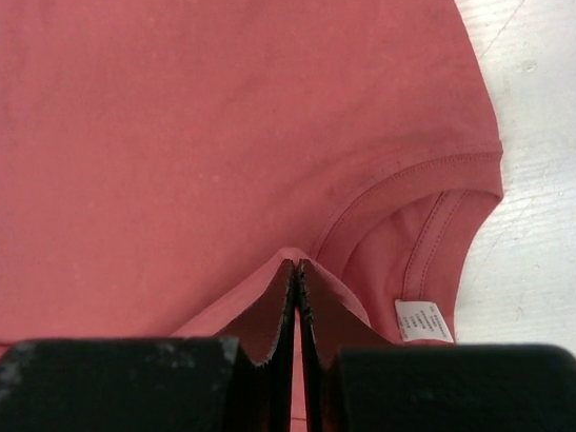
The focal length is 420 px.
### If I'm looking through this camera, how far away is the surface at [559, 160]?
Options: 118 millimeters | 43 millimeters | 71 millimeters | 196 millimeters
196 millimeters

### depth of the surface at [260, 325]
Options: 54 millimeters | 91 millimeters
91 millimeters

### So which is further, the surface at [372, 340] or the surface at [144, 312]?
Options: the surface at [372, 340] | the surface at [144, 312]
the surface at [144, 312]

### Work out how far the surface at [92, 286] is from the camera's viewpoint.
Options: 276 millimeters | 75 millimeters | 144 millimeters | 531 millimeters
276 millimeters

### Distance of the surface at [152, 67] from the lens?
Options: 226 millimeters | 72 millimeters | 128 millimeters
226 millimeters

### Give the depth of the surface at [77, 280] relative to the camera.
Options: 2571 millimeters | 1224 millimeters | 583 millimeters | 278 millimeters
278 millimeters

